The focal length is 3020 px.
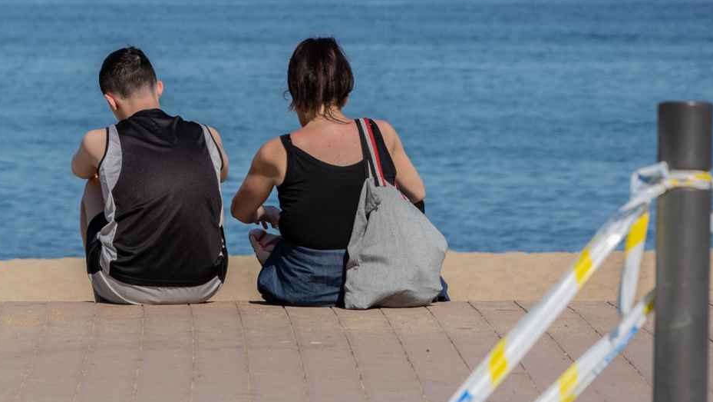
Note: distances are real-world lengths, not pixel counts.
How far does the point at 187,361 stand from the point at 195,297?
2.31m

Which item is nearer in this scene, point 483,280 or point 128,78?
point 128,78

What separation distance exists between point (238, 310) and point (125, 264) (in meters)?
0.55

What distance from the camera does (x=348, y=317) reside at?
12.8m

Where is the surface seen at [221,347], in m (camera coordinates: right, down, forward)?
(-0.52, 0.56, 11.65)

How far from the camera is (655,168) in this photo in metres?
6.93

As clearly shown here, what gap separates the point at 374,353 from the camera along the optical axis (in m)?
11.4

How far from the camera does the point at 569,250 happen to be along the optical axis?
130ft

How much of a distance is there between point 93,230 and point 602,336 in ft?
8.39

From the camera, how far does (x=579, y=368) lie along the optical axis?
7186mm

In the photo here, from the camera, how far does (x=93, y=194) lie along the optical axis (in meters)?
13.7

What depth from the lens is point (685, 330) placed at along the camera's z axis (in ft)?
22.9

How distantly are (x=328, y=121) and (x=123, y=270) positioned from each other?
43.9 inches

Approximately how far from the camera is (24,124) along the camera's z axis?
2920 inches

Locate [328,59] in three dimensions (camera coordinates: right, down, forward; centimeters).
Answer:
(-12, -62, 1316)

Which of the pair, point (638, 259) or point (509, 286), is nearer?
point (638, 259)

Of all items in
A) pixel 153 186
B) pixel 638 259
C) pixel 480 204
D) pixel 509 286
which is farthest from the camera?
pixel 480 204

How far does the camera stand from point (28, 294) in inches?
826

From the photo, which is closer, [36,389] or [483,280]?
[36,389]

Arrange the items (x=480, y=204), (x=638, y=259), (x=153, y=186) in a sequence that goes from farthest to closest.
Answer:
(x=480, y=204)
(x=153, y=186)
(x=638, y=259)

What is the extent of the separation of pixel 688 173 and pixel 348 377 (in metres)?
3.93

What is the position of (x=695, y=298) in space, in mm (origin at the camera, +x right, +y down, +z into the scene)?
(779, 224, 6973)

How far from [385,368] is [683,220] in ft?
13.6
